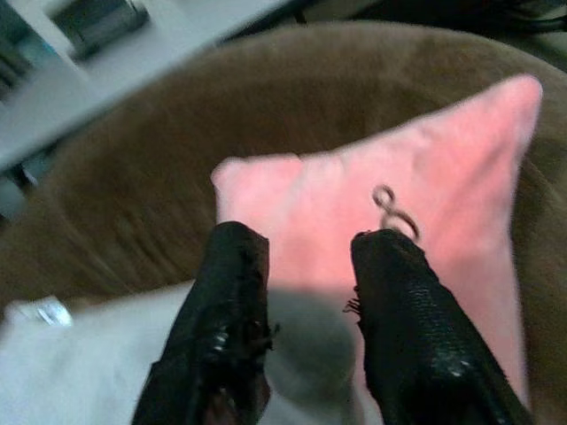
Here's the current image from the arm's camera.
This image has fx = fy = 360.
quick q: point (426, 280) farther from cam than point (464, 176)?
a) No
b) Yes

a)

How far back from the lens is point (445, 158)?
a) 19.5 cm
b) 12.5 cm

a)

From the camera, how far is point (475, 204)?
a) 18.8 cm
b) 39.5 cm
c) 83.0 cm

a)

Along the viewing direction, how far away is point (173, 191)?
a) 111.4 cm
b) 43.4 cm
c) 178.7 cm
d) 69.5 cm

b)

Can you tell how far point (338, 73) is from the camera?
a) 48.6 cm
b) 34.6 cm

b)

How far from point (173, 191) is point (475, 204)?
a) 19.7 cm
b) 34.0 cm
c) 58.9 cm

b)

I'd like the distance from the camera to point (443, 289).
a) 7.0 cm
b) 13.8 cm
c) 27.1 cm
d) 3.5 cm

a)

